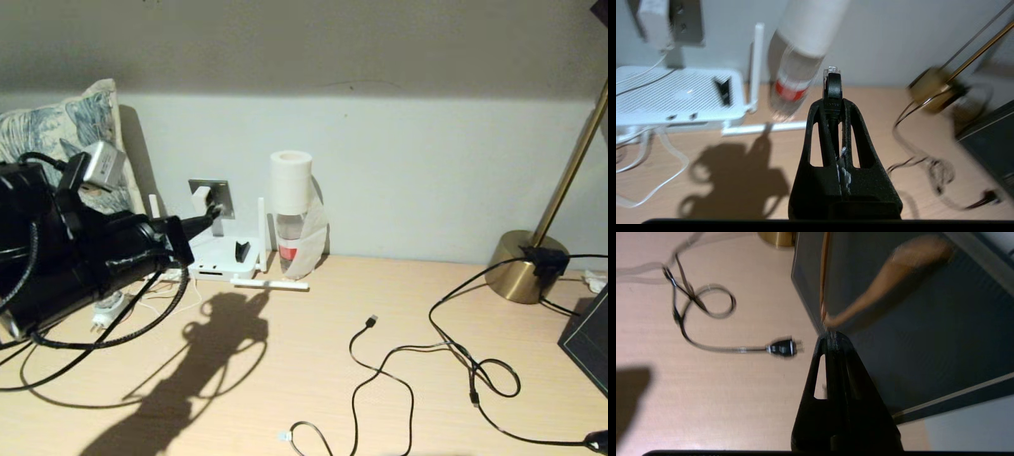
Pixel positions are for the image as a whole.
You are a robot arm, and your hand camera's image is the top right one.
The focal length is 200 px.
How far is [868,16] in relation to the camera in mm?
414

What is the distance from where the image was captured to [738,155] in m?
0.352

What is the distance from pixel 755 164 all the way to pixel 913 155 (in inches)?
15.15

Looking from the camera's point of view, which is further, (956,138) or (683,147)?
(956,138)

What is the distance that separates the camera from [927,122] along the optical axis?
60.9 cm

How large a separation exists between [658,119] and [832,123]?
32.0cm

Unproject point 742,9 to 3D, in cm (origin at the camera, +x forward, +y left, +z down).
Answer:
(32.6, 11.8, -17.2)

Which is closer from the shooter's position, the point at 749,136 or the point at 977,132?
the point at 749,136

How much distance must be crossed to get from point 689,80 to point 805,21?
24.5 cm

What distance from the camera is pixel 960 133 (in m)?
0.588

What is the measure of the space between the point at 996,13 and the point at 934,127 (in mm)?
336

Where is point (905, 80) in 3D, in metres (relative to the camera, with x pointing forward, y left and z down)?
(0.654, -0.290, -0.115)

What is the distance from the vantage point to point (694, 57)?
0.365 metres

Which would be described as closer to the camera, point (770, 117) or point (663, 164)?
point (663, 164)

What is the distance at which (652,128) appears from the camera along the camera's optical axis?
0.314 metres

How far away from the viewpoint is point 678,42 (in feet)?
1.092

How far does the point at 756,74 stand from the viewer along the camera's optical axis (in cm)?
35.6

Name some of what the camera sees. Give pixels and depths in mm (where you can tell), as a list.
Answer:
- white router (678, 96): 342 mm
- grey wall socket (687, 22): 311 mm
- white adapter (652, 22): 255 mm
- ethernet cable (832, 85)
